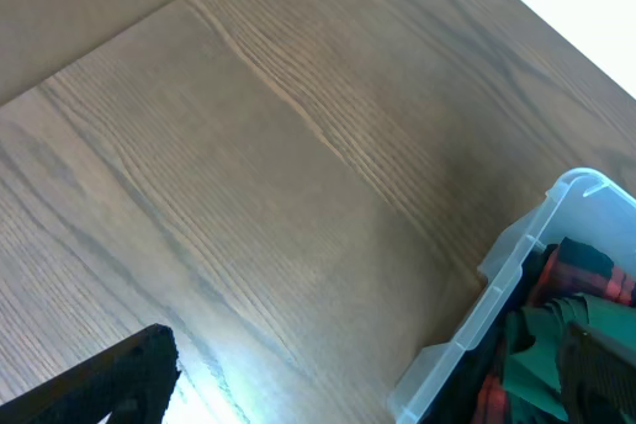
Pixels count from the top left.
From the lens, the plaid garment at [581, 271] is about 0.359 m away.
The lateral shift required before the jaws line up with the plaid garment at [581, 271] is 0.202 m to the right.
For alignment with the green garment at [630, 324], the direction of travel is right.
The straight-line distance between the gripper tips and the container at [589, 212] is 0.342 m.
